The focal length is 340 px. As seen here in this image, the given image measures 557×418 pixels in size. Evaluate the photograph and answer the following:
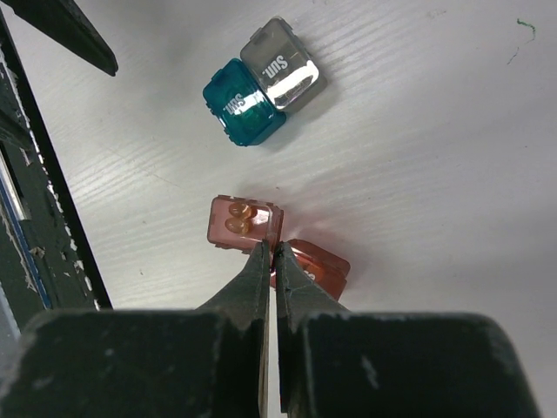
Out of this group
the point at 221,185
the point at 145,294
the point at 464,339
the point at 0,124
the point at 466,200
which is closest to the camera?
the point at 464,339

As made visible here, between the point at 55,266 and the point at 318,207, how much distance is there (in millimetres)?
239

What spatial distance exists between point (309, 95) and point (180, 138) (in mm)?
94

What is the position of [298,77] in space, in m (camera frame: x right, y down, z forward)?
(0.009, -0.063, 0.162)

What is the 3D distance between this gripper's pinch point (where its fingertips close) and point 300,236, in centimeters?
5.2

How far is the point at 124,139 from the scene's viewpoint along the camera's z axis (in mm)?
238

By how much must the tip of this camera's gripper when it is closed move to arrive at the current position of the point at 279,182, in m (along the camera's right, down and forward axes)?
(0.003, -0.033, 0.049)

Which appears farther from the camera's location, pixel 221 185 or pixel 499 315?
pixel 221 185

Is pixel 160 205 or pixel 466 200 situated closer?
pixel 466 200

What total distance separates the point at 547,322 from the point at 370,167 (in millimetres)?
111

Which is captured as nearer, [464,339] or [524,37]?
[464,339]

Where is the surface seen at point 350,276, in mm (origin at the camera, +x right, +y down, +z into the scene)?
(41, 38, 192)

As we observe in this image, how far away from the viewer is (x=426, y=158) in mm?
167

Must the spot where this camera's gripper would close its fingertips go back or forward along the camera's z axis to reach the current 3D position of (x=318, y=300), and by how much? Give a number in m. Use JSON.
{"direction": "back", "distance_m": 0.065}

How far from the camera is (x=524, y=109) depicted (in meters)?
0.149

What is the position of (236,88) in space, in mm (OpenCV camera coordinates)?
(-22, -62, 174)

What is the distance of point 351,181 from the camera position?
0.183 metres

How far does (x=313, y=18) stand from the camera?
176 millimetres

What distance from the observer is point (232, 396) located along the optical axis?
0.152 ft

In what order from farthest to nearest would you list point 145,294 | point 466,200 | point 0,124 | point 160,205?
point 145,294 > point 160,205 > point 466,200 > point 0,124

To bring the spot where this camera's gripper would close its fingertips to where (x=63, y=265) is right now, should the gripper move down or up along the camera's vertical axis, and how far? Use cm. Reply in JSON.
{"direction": "down", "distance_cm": 3.0}

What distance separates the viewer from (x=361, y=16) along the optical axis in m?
0.167

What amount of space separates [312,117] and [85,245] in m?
0.211

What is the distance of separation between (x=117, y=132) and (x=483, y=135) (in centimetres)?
22.6

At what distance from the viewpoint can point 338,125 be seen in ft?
0.592

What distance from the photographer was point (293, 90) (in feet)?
0.536

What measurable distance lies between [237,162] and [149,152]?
0.224 feet
